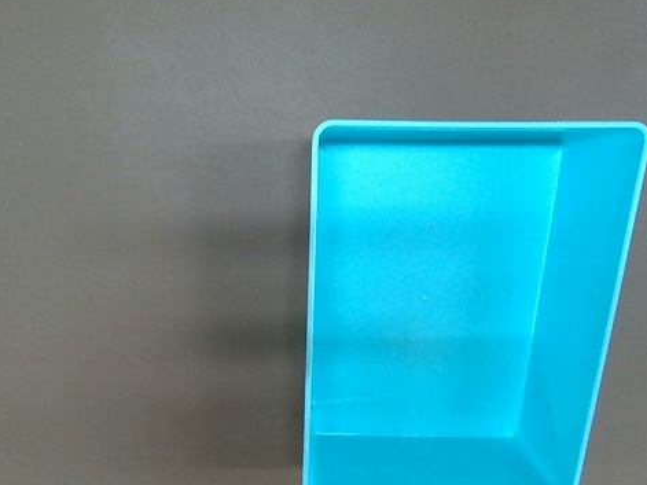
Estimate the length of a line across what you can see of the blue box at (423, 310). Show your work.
True span ≈ 25.4 cm
Endpoints: (310, 308), (613, 314)
Apparent span = sqrt((613 - 310)^2 + (314 - 308)^2) = 303 px
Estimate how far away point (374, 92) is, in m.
0.465
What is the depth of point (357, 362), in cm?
53.9
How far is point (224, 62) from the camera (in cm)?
46.1
